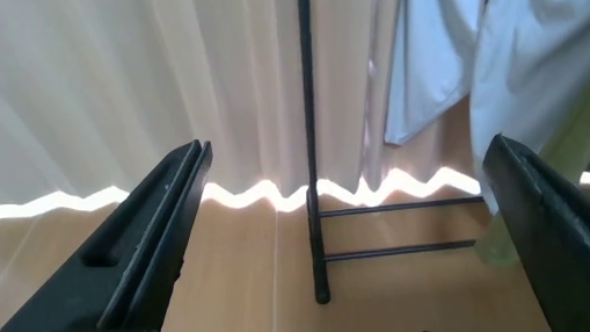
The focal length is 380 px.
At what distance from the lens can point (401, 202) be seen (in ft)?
4.104

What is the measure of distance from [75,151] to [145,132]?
249 mm

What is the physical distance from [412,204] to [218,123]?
0.665 metres

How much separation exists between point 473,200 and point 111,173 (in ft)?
3.881

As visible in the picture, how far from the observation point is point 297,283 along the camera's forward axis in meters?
1.098

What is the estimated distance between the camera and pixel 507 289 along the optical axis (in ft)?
3.325

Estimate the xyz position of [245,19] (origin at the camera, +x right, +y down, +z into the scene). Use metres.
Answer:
(-0.119, -0.349, 0.908)

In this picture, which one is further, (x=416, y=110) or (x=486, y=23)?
(x=416, y=110)

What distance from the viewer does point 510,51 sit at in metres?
0.703

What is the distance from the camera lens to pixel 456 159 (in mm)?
1250

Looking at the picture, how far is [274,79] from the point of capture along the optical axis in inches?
38.71

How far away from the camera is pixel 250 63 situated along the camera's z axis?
99.5 centimetres

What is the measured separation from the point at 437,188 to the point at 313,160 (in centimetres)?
55.7

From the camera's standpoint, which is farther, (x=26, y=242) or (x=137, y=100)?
(x=26, y=242)

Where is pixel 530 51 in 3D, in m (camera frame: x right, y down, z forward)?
(0.431, -0.211, 0.669)

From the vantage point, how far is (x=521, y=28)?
66.8 centimetres

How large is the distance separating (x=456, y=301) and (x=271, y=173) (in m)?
0.683

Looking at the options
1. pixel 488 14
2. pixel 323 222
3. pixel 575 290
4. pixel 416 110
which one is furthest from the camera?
pixel 323 222

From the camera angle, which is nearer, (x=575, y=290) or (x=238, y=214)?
(x=575, y=290)

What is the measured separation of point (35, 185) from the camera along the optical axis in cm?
128.8

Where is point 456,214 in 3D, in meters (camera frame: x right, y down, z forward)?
(0.520, 0.155, 1.202)

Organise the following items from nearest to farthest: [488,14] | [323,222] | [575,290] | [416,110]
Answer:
[575,290] < [488,14] < [416,110] < [323,222]

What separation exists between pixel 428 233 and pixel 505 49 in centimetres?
63.0
